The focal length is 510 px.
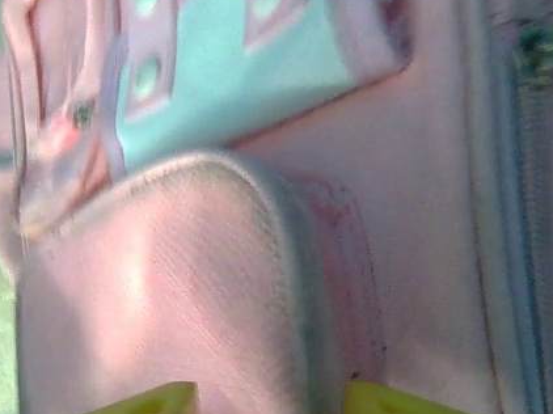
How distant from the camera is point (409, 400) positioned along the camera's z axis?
81 millimetres

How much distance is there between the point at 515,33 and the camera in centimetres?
10.8

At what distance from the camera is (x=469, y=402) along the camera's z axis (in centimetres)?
10.1

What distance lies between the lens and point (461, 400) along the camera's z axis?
4.05 inches

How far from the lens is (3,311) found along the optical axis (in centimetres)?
44.2

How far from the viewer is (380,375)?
0.115 metres
